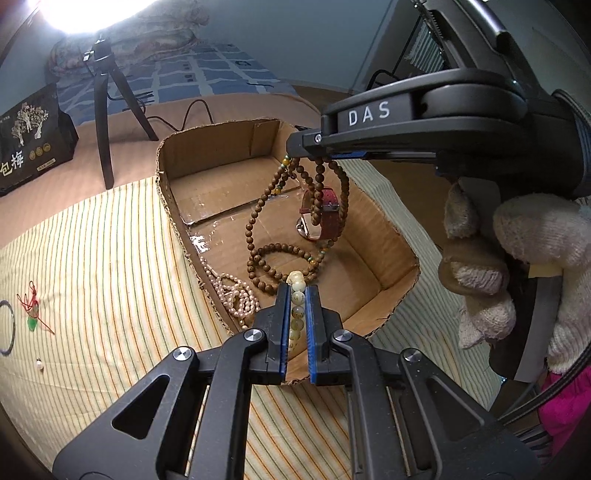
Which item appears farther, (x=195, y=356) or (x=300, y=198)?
(x=300, y=198)

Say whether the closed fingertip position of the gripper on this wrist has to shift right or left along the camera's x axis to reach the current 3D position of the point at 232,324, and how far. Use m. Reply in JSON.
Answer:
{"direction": "left", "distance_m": 0.046}

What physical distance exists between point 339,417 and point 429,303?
0.179m

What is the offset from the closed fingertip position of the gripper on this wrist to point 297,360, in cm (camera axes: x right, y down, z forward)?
(0.1, 7.0, 3.6)

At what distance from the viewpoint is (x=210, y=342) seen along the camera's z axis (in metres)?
0.165

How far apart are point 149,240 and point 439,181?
150.7 cm

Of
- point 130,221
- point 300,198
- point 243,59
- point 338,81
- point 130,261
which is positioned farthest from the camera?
point 338,81

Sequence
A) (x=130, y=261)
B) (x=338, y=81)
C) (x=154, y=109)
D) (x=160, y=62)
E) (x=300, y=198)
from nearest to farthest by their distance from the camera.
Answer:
(x=130, y=261) < (x=300, y=198) < (x=154, y=109) < (x=160, y=62) < (x=338, y=81)

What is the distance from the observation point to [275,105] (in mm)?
453

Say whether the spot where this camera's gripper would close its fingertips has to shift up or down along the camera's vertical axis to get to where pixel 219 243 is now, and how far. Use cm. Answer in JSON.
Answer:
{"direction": "up", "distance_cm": 2.4}

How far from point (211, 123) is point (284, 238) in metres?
0.269

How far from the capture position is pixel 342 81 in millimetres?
1631

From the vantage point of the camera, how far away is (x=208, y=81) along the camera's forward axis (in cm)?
51.4

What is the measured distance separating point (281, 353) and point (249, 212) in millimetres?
193

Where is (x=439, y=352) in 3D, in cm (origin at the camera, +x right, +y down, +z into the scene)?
(17.3, 14.4, 20.7)

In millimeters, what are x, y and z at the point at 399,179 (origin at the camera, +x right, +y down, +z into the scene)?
(528, -277, 1061)

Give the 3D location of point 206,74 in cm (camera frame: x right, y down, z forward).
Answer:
(-28.5, -50.7, 55.4)

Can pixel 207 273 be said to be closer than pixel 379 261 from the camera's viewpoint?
Yes

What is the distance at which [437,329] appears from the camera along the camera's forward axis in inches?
8.88

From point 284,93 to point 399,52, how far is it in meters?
1.911

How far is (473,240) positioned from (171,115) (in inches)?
18.56

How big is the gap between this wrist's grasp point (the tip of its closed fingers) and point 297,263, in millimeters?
94

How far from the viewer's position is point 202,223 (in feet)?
0.736

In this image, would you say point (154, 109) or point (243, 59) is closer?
point (154, 109)

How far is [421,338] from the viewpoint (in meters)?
0.213

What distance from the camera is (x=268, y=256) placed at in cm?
22.2

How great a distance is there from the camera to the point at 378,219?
0.222 metres
